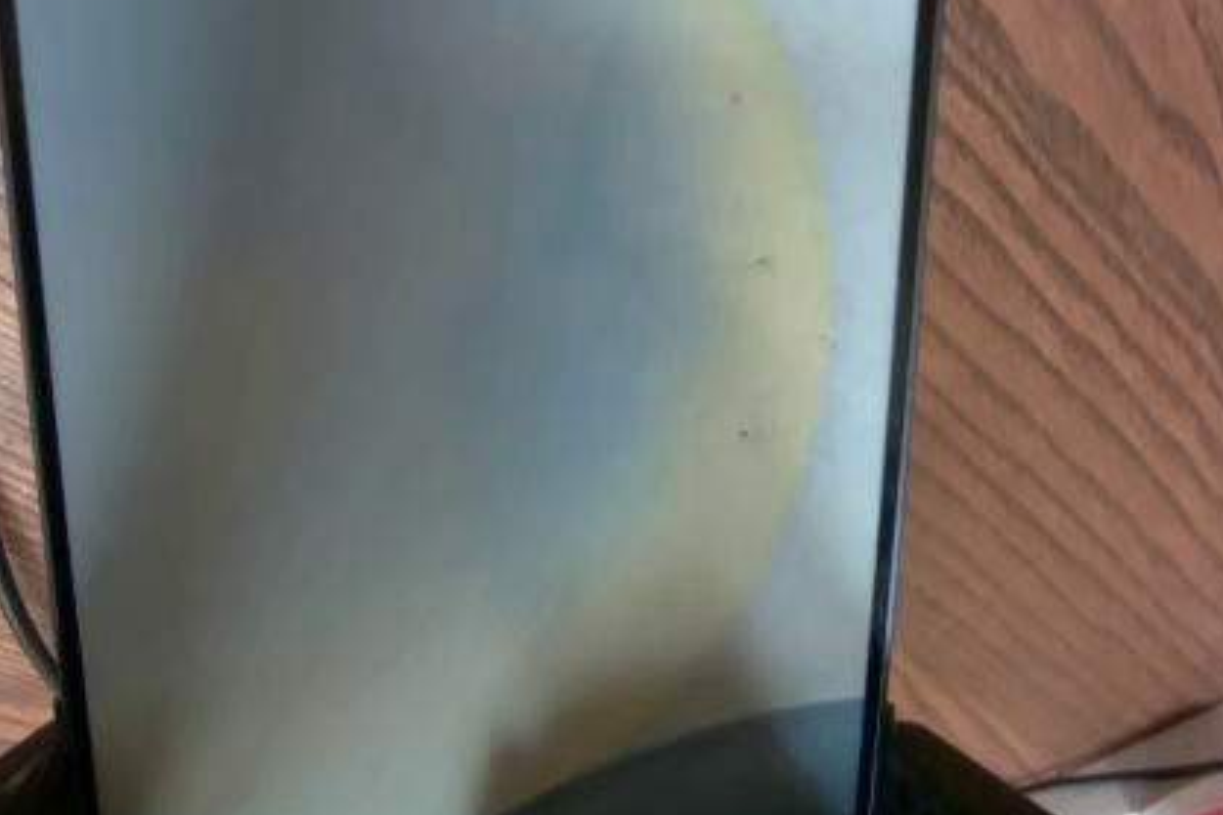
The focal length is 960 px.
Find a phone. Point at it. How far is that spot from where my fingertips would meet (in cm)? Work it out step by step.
Where the fingertips would meet: pixel (482, 770), depth ~ 9.5 cm
Phone: pixel (467, 165), depth ~ 6.7 cm
Ahead = object depth - fingertip depth = 6.7 - 9.5 = -2.8 cm
Right of the fingertips ~ -0.1 cm
Down from the fingertips ~ -5.2 cm
Straight-line distance = sqrt(ahead**2 + right**2 + down**2) = sqrt((-2.8)**2 + (-0.1)**2 + (-5.2)**2) = 5.9 cm
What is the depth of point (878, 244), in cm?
6.9
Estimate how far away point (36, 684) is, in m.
0.240
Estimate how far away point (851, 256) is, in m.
0.069
